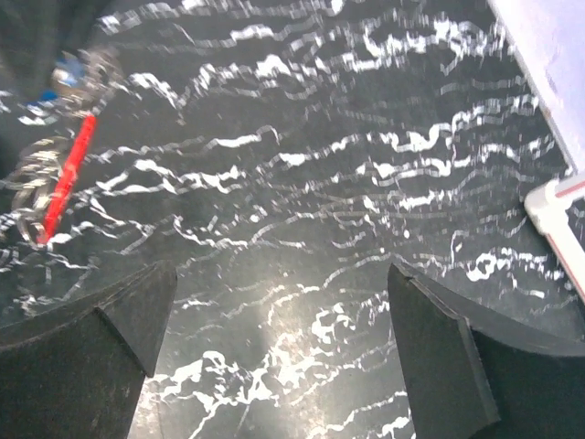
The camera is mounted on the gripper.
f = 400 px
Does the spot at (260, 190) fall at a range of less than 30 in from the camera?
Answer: Yes
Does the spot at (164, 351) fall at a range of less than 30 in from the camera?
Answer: Yes
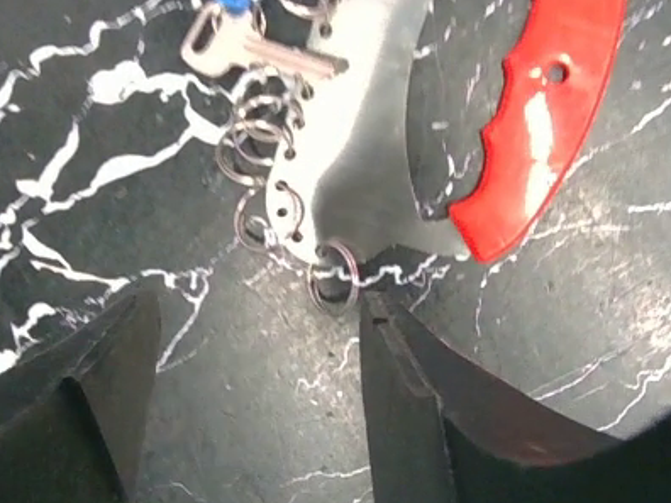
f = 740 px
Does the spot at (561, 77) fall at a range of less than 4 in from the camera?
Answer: No
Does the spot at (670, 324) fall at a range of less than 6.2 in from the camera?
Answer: No
